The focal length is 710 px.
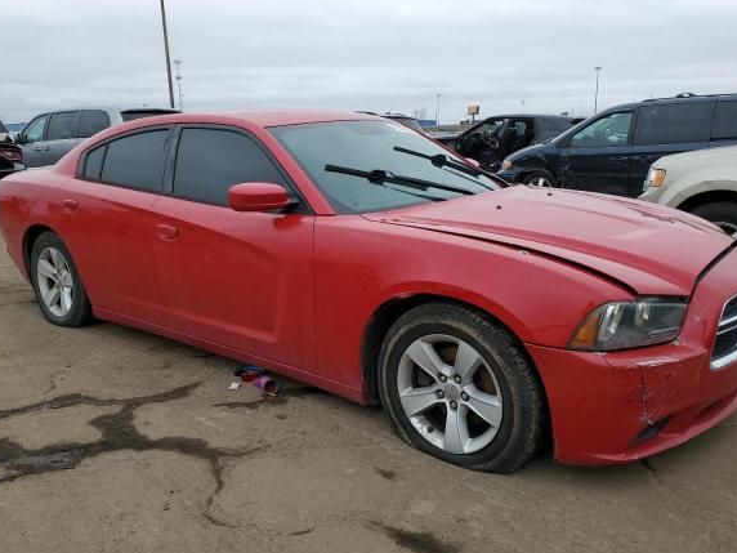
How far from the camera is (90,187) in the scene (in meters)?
4.54

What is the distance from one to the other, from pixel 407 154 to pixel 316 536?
2247 millimetres

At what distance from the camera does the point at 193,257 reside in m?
3.75

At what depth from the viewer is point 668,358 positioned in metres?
2.49

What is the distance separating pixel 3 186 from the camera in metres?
5.32

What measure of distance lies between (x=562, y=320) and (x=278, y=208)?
1.44 m

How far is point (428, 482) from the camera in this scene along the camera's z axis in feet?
9.23

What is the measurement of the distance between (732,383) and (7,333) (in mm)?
4519

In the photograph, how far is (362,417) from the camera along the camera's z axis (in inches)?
136

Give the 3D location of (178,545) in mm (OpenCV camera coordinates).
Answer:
(-659, 934, 2451)

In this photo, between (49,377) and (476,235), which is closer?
(476,235)

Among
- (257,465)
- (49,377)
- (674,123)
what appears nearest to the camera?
(257,465)

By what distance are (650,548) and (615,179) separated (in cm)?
649

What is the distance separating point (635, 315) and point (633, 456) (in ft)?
1.76

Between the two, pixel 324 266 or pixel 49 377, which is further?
pixel 49 377

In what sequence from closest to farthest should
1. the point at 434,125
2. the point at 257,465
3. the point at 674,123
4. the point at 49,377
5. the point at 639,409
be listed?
the point at 639,409, the point at 257,465, the point at 49,377, the point at 674,123, the point at 434,125

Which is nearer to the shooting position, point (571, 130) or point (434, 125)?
point (571, 130)

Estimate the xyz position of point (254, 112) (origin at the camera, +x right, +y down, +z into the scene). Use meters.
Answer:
(-0.64, -0.92, 3.99)

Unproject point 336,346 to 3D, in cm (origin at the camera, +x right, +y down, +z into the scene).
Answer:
(-14, 32, 322)

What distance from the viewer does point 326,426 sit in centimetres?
336

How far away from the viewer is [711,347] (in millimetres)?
2606

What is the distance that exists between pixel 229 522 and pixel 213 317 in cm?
140

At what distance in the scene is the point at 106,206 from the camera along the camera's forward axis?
4.32 m
